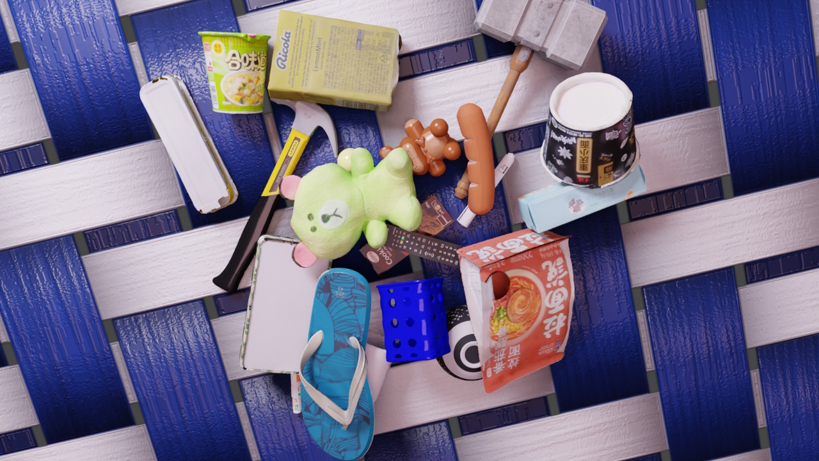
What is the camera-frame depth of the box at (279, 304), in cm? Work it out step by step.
Opposite edges: (295, 239), (274, 372)
Physical size parallel to the image plane ≈ 20.4 cm
Size in pixels = sqrt((295 - 274)^2 + (372 - 239)^2) = 135 px
Focal length ≈ 590 px
Distance = focal length * physical size / size in pixels = 590 * 20.4 / 135 = 89.2 cm
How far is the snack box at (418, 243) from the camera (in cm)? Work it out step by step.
Opposite edges: (376, 273), (451, 217)
Physical size parallel to the image plane ≈ 14.3 cm
Size in pixels = sqrt((451 - 376)^2 + (273 - 217)^2) = 94 px
Distance = focal length * physical size / size in pixels = 590 * 14.3 / 94 = 89.8 cm
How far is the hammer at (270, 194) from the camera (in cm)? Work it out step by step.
Opposite edges: (298, 100), (235, 291)
Physical size parallel to the image plane ≈ 30.6 cm
Size in pixels = sqrt((298 - 235)^2 + (291 - 100)^2) = 201 px
Distance = focal length * physical size / size in pixels = 590 * 30.6 / 201 = 89.8 cm
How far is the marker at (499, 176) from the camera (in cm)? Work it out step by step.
Opposite edges: (512, 153), (461, 224)
Physical size parallel to the image plane ≈ 13.5 cm
Size in pixels = sqrt((512 - 461)^2 + (224 - 153)^2) = 87 px
Distance = focal length * physical size / size in pixels = 590 * 13.5 / 87 = 91.6 cm
